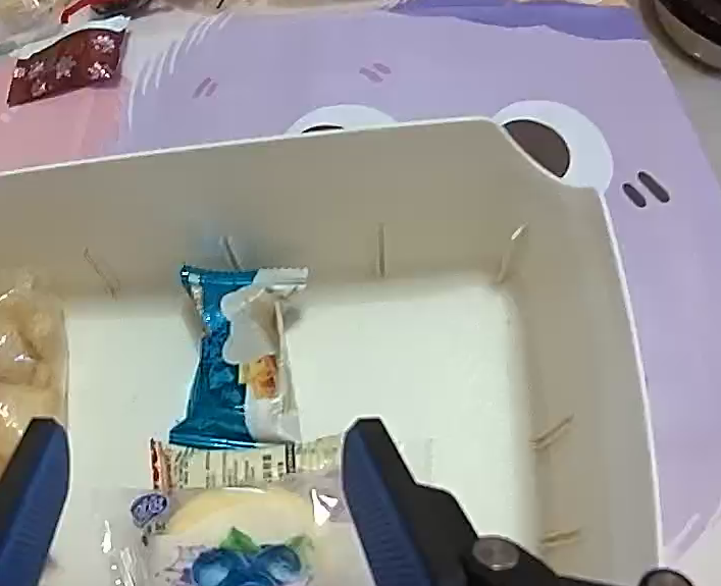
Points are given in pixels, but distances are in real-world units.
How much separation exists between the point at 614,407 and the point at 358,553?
87 mm

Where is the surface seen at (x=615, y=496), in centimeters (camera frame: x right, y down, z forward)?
(7.5, 5.7, 16.1)

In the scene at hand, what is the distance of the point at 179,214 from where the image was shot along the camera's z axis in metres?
0.222

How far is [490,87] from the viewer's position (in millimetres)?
312

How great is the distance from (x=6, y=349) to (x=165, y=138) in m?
0.142

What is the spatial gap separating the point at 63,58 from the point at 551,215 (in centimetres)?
28.9

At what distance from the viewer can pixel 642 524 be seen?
0.466 feet

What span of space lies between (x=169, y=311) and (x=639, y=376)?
191 millimetres

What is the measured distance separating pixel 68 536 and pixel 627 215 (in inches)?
11.11

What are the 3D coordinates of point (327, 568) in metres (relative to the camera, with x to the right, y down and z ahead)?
(-0.006, 0.080, 0.171)

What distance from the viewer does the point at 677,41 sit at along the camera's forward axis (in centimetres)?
119.9

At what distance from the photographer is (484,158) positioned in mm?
205

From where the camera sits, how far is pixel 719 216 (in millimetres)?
274

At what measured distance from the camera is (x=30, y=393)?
22.8cm

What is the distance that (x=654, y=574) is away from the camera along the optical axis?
0.259 feet

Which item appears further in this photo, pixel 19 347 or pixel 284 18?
pixel 284 18

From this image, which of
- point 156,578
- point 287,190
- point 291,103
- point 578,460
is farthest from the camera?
point 291,103

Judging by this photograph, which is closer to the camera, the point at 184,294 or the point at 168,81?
the point at 184,294

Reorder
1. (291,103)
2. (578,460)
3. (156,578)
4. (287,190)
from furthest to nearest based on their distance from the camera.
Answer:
(291,103), (287,190), (578,460), (156,578)

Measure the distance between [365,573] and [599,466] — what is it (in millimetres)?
77

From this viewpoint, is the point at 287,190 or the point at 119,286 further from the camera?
the point at 119,286

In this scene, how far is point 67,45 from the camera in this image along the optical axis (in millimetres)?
328

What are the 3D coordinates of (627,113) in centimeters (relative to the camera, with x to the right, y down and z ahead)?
(14.7, -9.1, 30.2)
